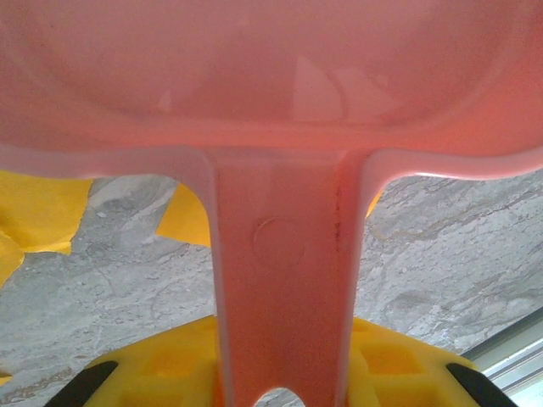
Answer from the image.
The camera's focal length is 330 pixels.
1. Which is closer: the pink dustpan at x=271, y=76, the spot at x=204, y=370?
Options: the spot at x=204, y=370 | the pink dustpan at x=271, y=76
the spot at x=204, y=370
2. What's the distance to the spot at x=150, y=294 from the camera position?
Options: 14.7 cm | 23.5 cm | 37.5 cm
14.7 cm
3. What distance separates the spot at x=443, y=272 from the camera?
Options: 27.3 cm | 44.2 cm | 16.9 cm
16.9 cm
